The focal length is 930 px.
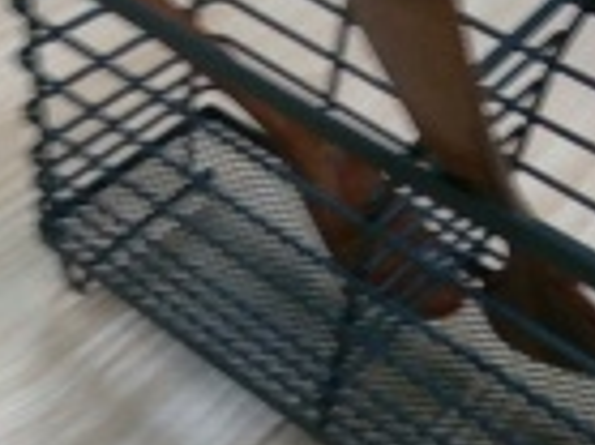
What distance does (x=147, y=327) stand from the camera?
0.29m

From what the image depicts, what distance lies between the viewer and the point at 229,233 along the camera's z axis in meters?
0.32

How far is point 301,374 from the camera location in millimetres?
279

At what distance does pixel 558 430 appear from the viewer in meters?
0.28

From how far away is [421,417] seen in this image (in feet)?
0.91

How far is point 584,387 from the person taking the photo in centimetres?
29.4

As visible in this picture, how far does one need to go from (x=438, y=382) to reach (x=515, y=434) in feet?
0.09

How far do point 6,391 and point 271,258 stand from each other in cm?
9.6

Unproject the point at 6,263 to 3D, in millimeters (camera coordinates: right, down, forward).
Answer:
(-95, 13, 298)

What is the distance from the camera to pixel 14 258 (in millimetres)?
300

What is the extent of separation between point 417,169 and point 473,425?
0.14 metres

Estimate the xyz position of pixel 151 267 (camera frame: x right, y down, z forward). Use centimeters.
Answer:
(-4.8, 1.5, 30.0)

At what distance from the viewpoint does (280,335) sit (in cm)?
27.2

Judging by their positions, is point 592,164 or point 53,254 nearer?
point 53,254

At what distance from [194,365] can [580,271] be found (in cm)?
15.4

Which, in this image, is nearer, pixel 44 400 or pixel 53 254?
pixel 44 400

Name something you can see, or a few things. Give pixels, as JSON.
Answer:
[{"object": "basket", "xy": [417, 293]}]
